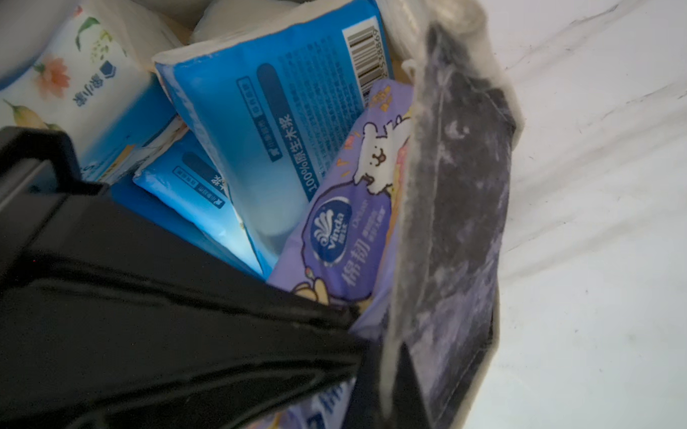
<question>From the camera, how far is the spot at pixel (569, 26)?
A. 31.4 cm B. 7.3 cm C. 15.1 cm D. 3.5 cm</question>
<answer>A</answer>
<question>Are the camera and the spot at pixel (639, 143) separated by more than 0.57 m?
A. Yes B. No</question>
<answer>B</answer>
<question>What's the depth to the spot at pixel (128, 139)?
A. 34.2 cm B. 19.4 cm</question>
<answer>B</answer>
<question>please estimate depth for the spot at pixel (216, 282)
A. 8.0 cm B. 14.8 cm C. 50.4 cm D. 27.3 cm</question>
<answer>A</answer>
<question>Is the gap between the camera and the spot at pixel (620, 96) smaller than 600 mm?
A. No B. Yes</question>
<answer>B</answer>
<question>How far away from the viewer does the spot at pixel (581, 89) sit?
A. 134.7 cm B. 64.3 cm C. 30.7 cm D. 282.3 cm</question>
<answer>C</answer>
